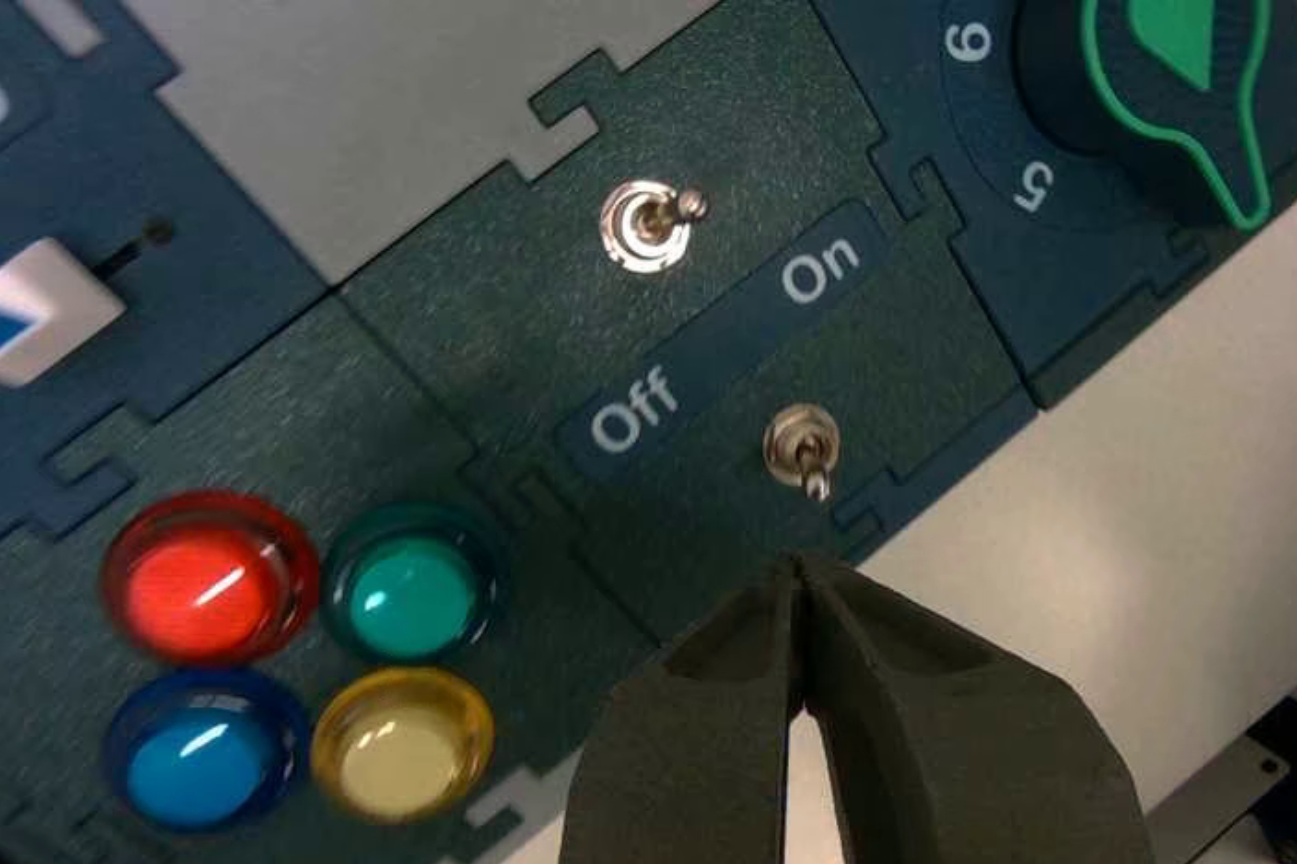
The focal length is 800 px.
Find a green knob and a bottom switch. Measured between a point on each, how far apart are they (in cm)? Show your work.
Green knob: at (1163, 74), depth ≈ 14.7 cm
Bottom switch: at (804, 448), depth ≈ 16.5 cm
Gap in the image plane ≈ 9.5 cm
Depth gap = 16.5 − 14.7 = 1.8 cm
Straight-line distance = √(gap in the image plane² + depth gap²) = √(9.5² + 1.8²) = 9.7 cm
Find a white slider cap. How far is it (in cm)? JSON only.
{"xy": [32, 310], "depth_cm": 11.1}
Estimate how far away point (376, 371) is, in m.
0.14
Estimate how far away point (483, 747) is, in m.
0.16
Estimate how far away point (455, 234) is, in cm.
13.9
